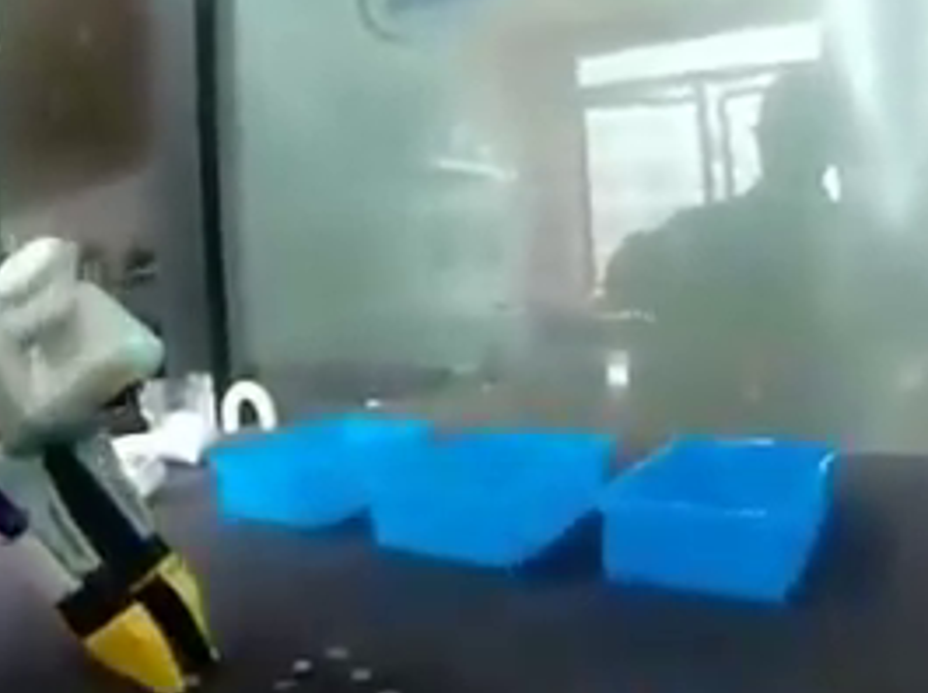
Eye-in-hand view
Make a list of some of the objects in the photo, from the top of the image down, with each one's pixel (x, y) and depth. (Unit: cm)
1. blue plastic bin: [323, 474]; 54.3 cm
2. blue plastic bin: [481, 498]; 43.3 cm
3. blue plastic bin: [733, 519]; 34.2 cm

